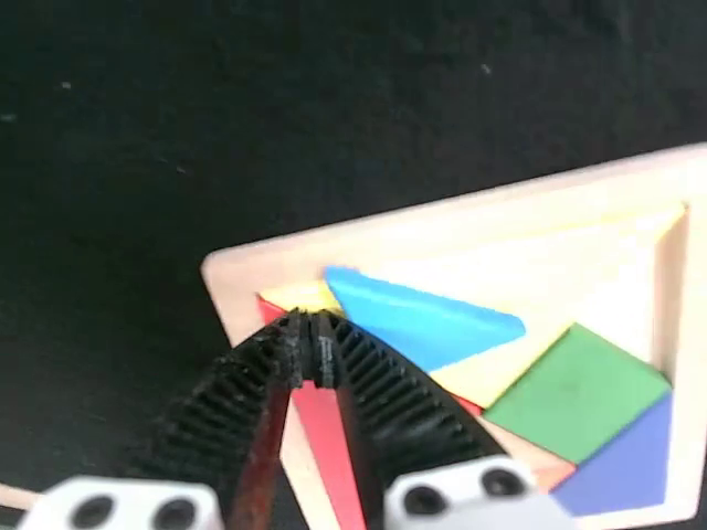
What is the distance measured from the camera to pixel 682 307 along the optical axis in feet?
0.418

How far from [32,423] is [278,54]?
0.133 m

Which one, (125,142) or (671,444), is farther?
(671,444)

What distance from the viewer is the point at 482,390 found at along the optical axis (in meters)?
0.139

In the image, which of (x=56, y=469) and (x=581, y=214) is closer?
(x=581, y=214)

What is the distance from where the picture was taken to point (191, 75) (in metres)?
0.107

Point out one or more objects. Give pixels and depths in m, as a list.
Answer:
- tray [442, 221]: 0.118 m
- blue triangle [420, 315]: 0.125 m

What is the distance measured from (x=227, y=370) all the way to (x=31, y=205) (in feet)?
0.212

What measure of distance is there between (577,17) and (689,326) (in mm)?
83

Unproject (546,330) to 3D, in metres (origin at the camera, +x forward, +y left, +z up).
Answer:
(0.132, -0.052, -0.019)

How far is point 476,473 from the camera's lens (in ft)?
0.258

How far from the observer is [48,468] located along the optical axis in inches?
6.44

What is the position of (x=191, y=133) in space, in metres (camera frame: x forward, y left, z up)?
(0.113, 0.035, 0.028)

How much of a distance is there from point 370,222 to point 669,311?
81mm

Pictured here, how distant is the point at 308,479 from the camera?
161 millimetres

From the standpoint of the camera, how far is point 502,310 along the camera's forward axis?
129mm

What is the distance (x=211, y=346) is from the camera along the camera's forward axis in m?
0.140

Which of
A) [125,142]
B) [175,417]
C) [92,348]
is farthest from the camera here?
[92,348]
